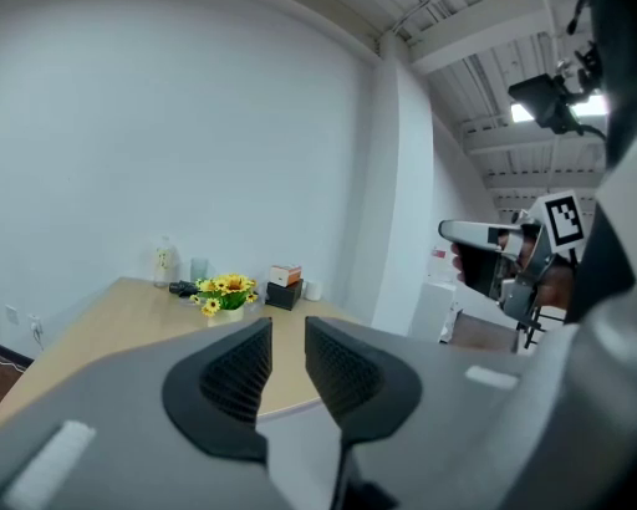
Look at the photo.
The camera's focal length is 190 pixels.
Q: Depth of pixel (x=340, y=401) from the viewer? Roughly is fine.
A: about 9 centimeters
Q: Depth of pixel (x=373, y=67) from the viewer? Roughly is fine.
A: about 115 centimeters
Q: Depth of pixel (x=413, y=285) from the viewer? Roughly is fine.
A: about 132 centimeters
Q: Depth of pixel (x=200, y=236) from the viewer? Roughly is fine.
A: about 74 centimeters
Q: Depth of pixel (x=383, y=246) from the viewer? Roughly is fine.
A: about 114 centimeters
Q: Depth of pixel (x=248, y=361) from the viewer? Roughly is fine.
A: about 9 centimeters
Q: Tell me how far into the scene pixel (x=352, y=233) sits, measured from the camera. Roughly is fine.
A: about 126 centimeters
Q: Checking: how far is pixel (x=200, y=236) from pixel (x=383, y=246)? Roughly is fine.
A: about 100 centimeters
